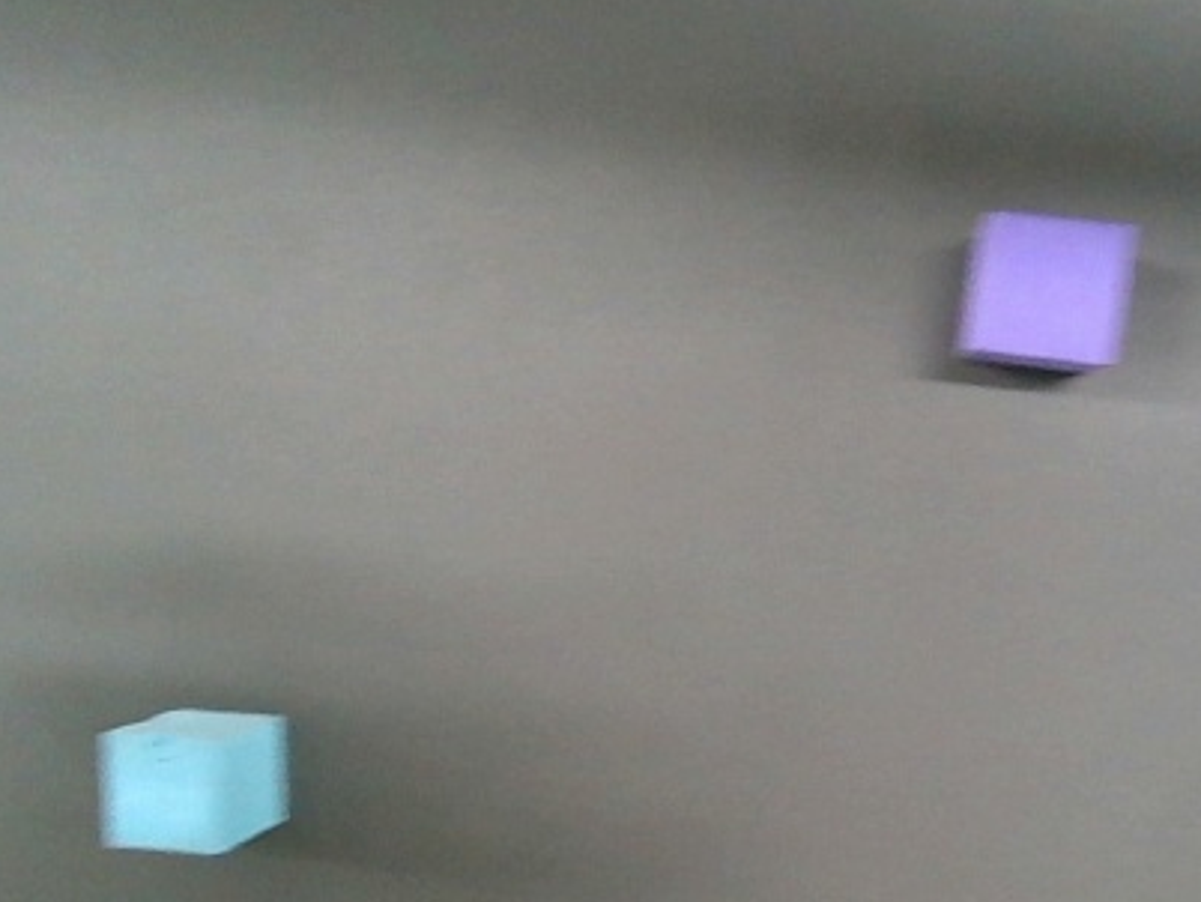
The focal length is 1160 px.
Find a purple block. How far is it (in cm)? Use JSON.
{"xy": [1044, 306], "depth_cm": 50.0}
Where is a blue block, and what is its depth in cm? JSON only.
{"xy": [189, 778], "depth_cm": 57.2}
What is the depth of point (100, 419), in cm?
61.7
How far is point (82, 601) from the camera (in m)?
0.632
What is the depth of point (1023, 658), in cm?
57.8
